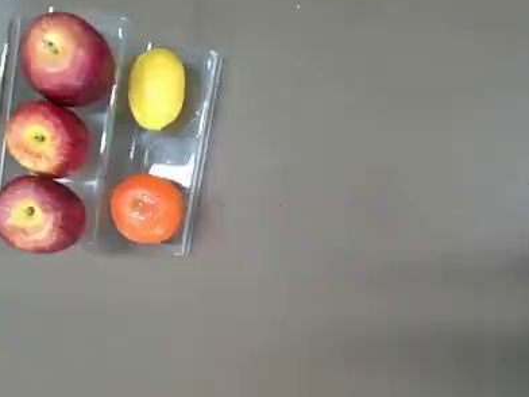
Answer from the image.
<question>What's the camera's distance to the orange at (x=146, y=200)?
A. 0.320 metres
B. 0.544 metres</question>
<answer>B.</answer>
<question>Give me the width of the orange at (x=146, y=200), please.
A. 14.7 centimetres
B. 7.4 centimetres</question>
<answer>B.</answer>
